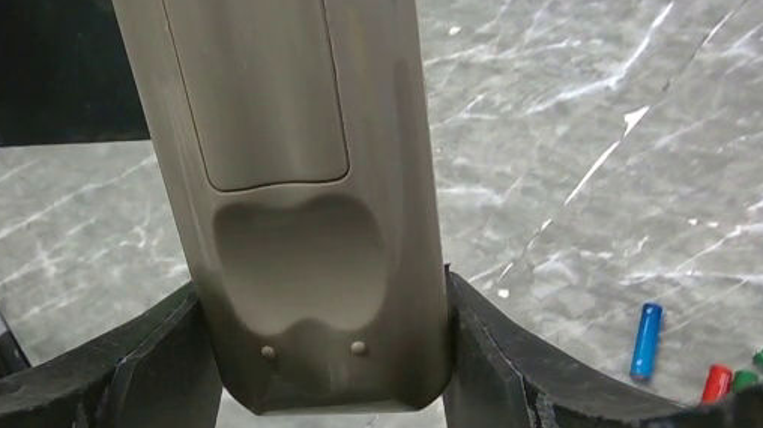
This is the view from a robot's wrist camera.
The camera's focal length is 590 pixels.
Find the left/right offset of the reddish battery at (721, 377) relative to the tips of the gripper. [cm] Right by 19.0cm
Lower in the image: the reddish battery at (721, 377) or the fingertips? The reddish battery at (721, 377)
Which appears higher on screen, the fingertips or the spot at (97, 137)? The spot at (97, 137)
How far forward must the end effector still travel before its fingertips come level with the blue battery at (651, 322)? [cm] 7.8cm
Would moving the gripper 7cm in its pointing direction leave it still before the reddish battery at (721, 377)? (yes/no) No
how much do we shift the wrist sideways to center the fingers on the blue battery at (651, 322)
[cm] Right by 16.7cm
